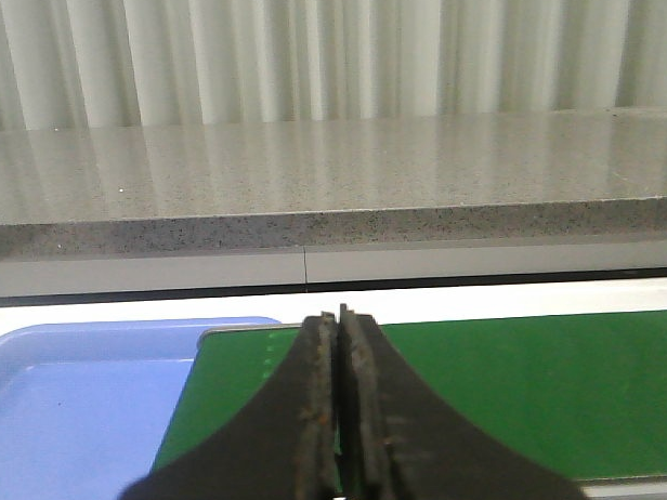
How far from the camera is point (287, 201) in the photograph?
1.924ft

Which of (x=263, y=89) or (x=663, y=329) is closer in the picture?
(x=663, y=329)

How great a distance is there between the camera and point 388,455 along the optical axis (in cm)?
6.6

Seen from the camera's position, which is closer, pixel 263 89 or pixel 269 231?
pixel 269 231

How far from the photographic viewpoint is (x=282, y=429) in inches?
2.77

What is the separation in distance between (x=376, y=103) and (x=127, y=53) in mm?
494

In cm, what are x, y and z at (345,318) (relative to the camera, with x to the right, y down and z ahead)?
(0.3, 1.4, 11.2)

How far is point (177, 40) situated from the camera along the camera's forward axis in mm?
1004

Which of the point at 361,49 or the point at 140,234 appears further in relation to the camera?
the point at 361,49

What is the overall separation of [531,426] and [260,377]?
0.526 ft

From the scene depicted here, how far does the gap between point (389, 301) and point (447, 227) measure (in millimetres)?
100

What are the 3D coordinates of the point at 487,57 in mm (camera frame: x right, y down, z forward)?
(304, -379, 1038)

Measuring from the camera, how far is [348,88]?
1065 millimetres

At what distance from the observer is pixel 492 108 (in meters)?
1.08

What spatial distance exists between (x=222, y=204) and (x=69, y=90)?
26.66 inches

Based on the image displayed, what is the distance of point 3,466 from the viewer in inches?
14.51

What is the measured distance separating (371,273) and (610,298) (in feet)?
0.80

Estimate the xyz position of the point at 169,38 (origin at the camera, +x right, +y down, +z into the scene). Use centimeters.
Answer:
(-31.3, -40.4, 100.4)

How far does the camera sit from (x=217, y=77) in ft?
3.36

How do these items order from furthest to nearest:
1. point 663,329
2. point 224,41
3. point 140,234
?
point 224,41 → point 140,234 → point 663,329

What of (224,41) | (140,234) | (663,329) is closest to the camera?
(663,329)

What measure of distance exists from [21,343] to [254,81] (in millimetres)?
711

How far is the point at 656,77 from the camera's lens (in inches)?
42.42
